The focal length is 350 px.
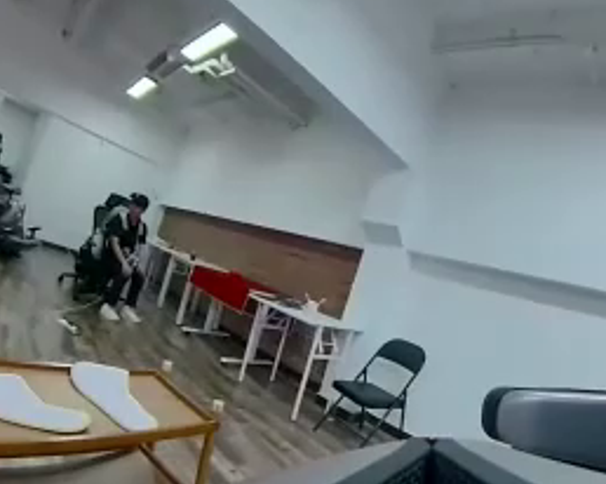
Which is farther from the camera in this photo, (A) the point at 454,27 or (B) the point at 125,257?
(B) the point at 125,257

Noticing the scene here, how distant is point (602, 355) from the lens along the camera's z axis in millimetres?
1565

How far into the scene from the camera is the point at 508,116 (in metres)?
2.416

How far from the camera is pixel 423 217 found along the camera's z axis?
2.698m

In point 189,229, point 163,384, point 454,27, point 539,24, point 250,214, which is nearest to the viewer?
point 163,384

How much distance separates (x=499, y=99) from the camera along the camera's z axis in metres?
2.514

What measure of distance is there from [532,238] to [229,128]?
4.947m

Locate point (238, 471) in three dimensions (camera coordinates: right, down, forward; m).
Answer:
(-0.389, 1.133, 1.651)

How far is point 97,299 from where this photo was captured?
393.8 centimetres

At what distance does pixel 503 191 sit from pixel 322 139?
237.3 centimetres

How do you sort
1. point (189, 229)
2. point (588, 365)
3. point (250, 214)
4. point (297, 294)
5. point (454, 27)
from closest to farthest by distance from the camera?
point (588, 365)
point (454, 27)
point (297, 294)
point (250, 214)
point (189, 229)

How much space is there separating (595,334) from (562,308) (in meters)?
0.278

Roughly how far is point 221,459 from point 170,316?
9.863 feet

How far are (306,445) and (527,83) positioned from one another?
3.199m

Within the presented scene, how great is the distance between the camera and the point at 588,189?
1.837 meters

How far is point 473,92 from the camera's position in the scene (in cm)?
270.6

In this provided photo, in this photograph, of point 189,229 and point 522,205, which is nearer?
point 522,205

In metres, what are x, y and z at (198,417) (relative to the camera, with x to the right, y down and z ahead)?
(-0.246, 0.374, 0.754)

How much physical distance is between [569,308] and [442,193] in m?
1.324

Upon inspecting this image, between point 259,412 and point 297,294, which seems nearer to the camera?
point 259,412

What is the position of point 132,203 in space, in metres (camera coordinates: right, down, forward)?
(-1.858, -0.424, 3.950)

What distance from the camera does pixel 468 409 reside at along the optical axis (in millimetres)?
2068

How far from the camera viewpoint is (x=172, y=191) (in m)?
6.494
